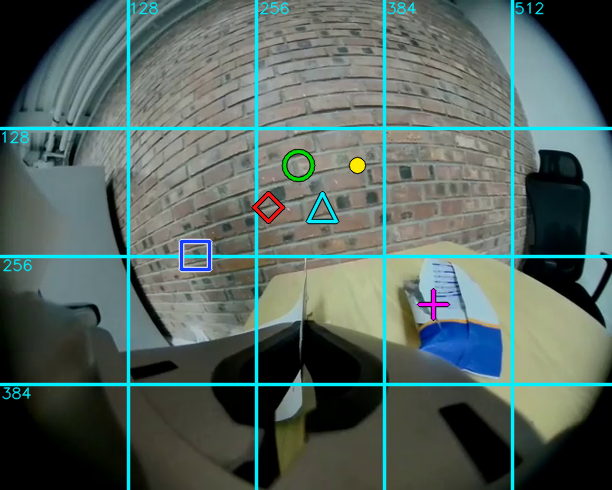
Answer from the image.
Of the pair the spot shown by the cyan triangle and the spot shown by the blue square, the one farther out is the spot shown by the blue square.
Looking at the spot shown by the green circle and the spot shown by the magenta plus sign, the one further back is the spot shown by the green circle.
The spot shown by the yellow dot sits 35.1 cm from the camera.
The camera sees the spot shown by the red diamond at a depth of 40.5 cm.
